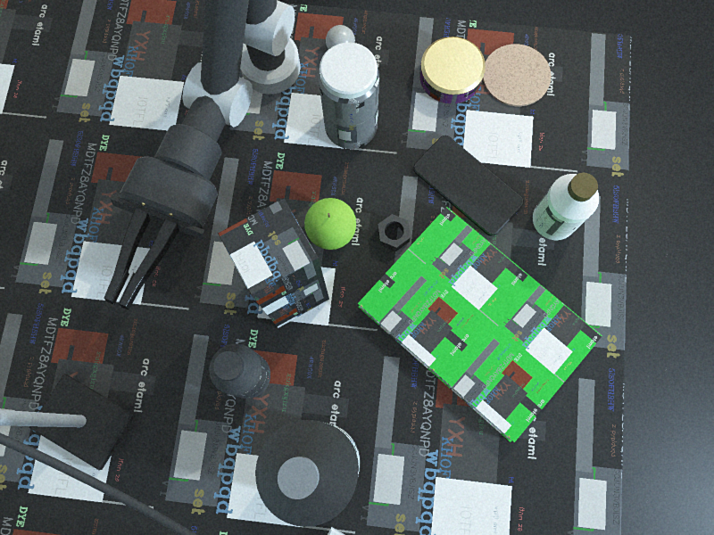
Estimate depth: the spot at (329,119). A rough figure will do.
33 in.

Estimate depth: the nut at pixel (399,224). A rough figure will do.
34 in.

Estimate depth: the ball at pixel (339,36). A rough figure will do.
35 in.

Estimate depth: the spot at (127,61). A rough figure will do.
37 in.

Estimate depth: the phone at pixel (469,185). A rough figure will do.
34 in.

Estimate depth: the bottle at pixel (566,206). A rough figure will do.
31 in.

What is the direct line distance between the ball at pixel (339,36) and the spot at (269,229)? A rough figure will do.
14 in.

Which is at less depth: the spot at (269,229) or the spot at (444,376)?
The spot at (269,229).

